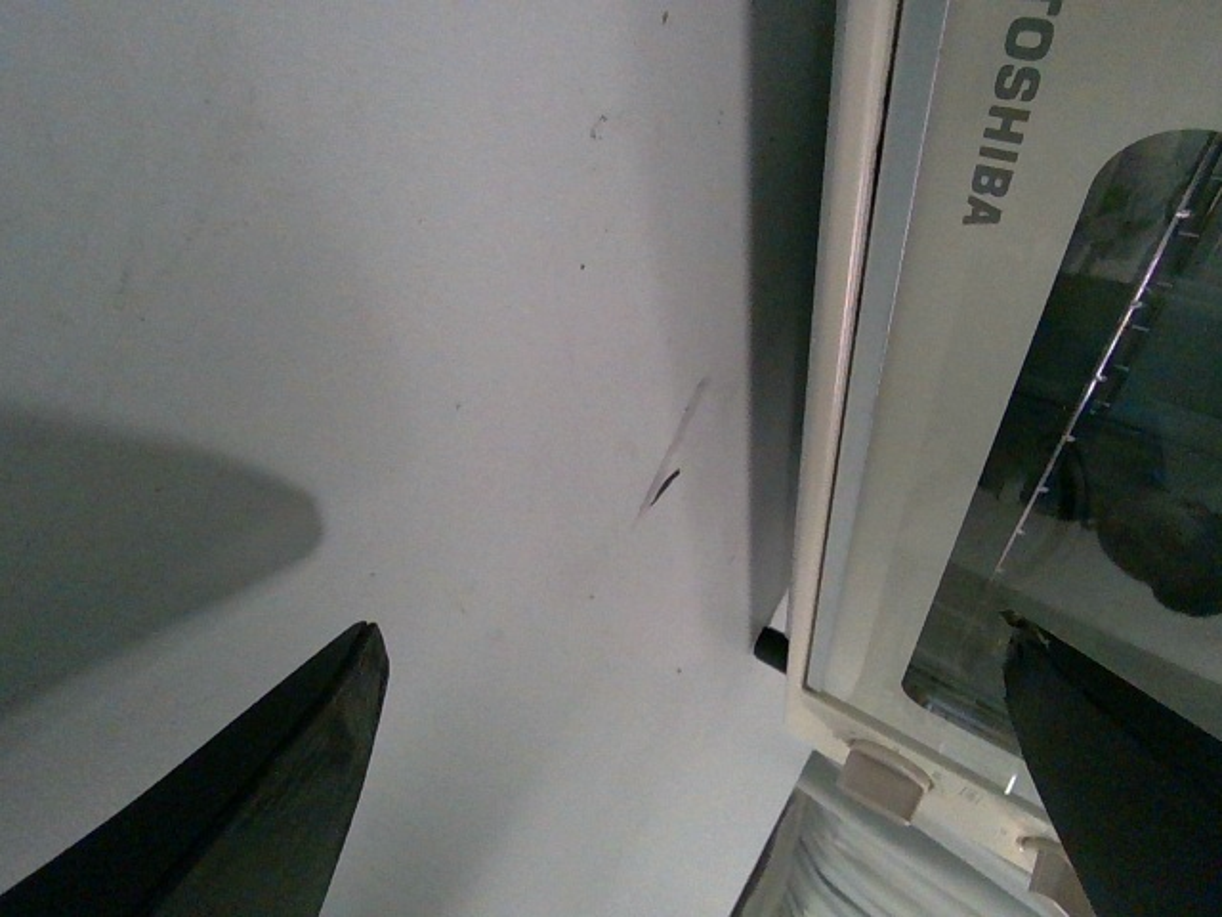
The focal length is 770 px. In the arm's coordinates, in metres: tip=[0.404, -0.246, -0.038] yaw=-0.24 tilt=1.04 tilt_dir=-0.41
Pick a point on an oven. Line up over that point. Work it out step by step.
Oven: pixel (917, 383)
Spot straight below the gripper: (432, 514)
Error right in the image ≈ 0.095 m
Error up in the image ≈ -0.007 m, ignoring height (the point only appears above the landing spot because of the viewpoint)
Image right, in the arm's axes = (cos(yaw), sin(yaw)) = (cos(-0.24), sin(-0.24)) = (0.971, -0.238)
Image up, in the arm's axes = (-sin(yaw), cos(yaw)) = (0.238, 0.971)
Move = error right × image right + error up × image up = 0.095 × (0.971, -0.238) + (-0.007) × (0.238, 0.971) = (0.091, -0.029) m
Goal = tip + move = (0.404, -0.246) + (0.091, -0.029) = (0.495, -0.275) m
Length of the move = √(0.091² + (-0.029)²) = 0.096 m
Lined up to begin with (within 0.02 m)? 0.096 ≥ 0.02, so no
